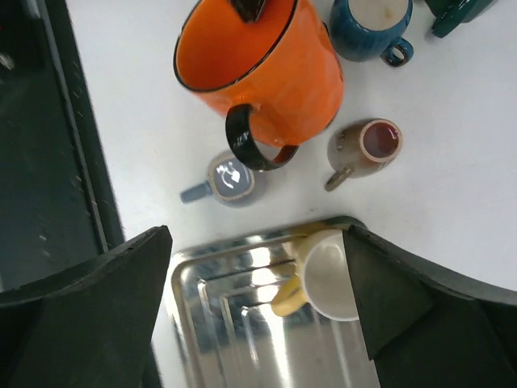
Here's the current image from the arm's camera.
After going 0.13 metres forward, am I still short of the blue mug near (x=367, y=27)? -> yes
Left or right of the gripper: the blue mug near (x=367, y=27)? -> right
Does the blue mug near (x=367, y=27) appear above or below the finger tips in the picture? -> above
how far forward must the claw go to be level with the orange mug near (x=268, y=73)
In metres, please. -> approximately 0.071 metres
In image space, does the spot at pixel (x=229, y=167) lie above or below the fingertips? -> above
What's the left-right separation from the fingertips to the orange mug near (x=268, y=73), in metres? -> 0.006 metres right
